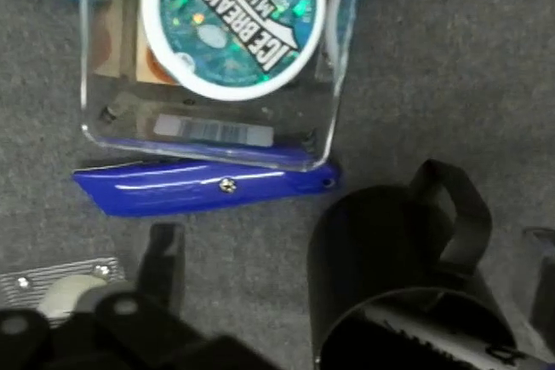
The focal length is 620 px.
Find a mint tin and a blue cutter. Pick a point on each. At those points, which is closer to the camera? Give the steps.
Mint tin: pixel (231, 2), depth ≈ 25.8 cm
Blue cutter: pixel (206, 187), depth ≈ 33.4 cm
Comparison: 25.8 < 33.4
Closer: mint tin
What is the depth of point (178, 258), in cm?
13.8
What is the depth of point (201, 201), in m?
0.340
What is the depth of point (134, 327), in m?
0.109
